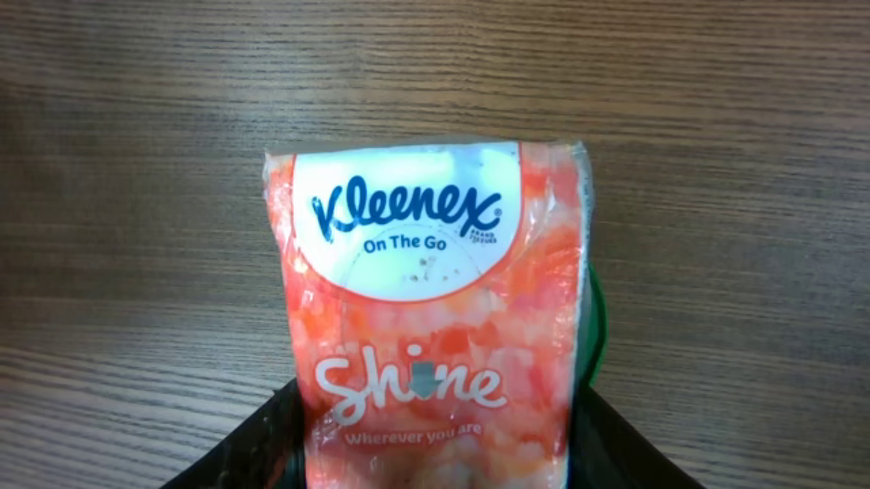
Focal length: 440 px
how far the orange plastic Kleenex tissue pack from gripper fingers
approximately 3.3 cm
